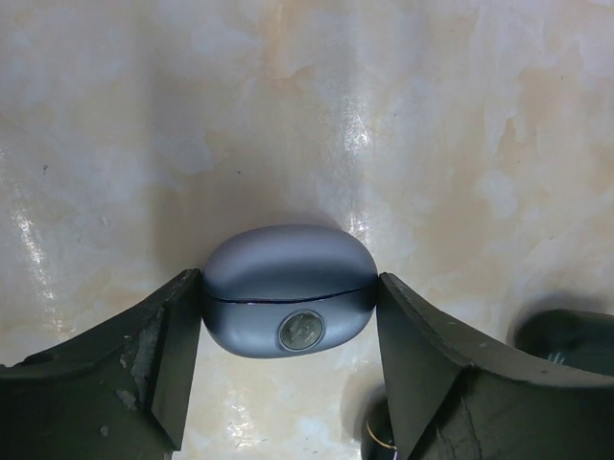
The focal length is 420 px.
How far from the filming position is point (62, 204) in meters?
0.130

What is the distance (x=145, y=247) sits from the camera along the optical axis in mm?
143

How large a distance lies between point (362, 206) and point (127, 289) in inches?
3.66

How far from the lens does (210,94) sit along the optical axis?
132 millimetres

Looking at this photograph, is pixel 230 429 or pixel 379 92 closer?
pixel 379 92

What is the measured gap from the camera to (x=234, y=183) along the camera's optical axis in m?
0.144

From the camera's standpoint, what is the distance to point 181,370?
4.58 inches

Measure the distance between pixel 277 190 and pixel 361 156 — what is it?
0.033 metres

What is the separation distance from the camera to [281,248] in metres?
0.134

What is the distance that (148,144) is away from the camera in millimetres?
132

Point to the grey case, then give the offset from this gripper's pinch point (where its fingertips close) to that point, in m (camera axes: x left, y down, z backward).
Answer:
[289, 283], offset (-0.002, -0.003, 0.018)

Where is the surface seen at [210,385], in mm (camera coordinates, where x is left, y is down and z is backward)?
(41, 65, -171)

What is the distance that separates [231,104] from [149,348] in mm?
82

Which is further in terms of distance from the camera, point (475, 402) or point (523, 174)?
point (523, 174)

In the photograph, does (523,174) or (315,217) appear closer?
(315,217)

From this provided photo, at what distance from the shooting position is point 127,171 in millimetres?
133

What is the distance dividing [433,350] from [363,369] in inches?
4.35

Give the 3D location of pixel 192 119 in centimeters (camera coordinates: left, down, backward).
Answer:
(3.7, -3.6, -13.3)
